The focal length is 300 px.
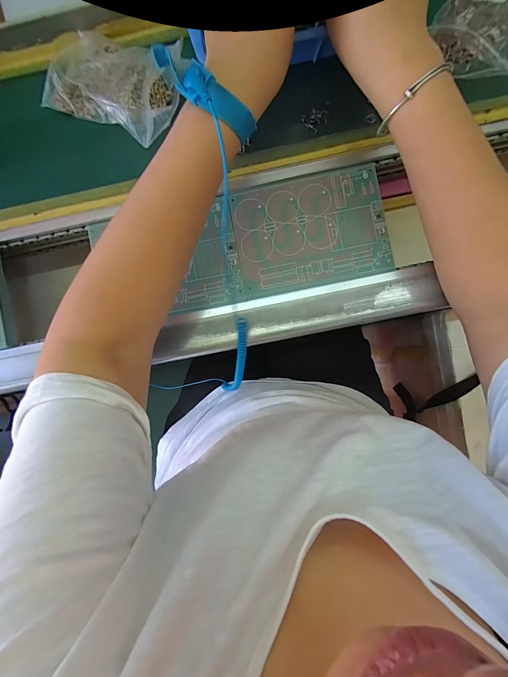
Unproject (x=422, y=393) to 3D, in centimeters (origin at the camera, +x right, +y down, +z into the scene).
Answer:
(36.6, 12.0, 64.3)

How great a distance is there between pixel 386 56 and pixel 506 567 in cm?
36.1

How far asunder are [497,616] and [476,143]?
314 millimetres

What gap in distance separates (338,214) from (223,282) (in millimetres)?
151

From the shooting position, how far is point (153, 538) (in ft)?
0.62

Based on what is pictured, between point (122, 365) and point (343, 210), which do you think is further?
point (343, 210)

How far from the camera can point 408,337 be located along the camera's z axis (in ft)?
2.21

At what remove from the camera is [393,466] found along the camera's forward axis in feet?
0.84

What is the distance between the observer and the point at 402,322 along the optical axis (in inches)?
26.84

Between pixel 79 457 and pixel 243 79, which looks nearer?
pixel 79 457

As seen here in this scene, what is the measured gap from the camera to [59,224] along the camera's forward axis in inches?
13.92

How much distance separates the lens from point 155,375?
536 mm

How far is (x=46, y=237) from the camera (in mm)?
360

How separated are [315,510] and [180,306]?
242 millimetres

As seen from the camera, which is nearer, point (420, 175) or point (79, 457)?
point (79, 457)

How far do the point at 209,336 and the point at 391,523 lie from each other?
0.23m

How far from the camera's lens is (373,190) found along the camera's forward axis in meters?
0.33

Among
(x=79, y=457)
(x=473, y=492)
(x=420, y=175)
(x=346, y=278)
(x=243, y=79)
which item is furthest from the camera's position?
(x=346, y=278)

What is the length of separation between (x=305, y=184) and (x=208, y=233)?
12.4 centimetres

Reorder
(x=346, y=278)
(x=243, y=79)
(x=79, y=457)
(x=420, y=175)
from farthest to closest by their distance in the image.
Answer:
1. (x=346, y=278)
2. (x=420, y=175)
3. (x=243, y=79)
4. (x=79, y=457)

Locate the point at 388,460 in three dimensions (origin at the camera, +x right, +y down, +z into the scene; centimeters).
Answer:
(11.9, 10.8, 26.1)

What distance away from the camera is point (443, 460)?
0.24m

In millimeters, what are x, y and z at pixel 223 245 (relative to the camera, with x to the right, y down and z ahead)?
(-35, -108, 342)
